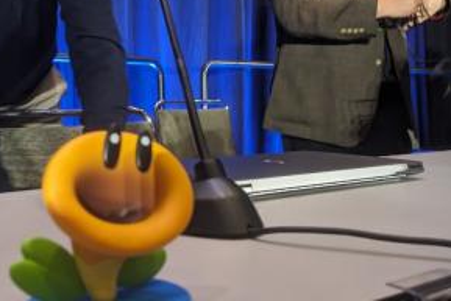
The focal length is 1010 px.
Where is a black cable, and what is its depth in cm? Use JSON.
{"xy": [383, 239], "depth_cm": 127.9}
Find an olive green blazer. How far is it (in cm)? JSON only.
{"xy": [333, 28], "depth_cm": 249.4}
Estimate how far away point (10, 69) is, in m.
2.307
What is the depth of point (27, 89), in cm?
232.1
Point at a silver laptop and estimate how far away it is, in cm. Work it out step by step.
Pixel: (309, 170)
Opposite edges: (191, 170), (422, 170)
Apparent size = 422 - 191 = 231 px
Real size ≈ 38.1 cm
Distance from the camera = focal length * real size / apparent size = 1010 * 38.1 / 231 = 166.6 cm
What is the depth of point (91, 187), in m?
1.030
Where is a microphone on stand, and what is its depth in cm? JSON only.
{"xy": [208, 172], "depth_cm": 134.5}
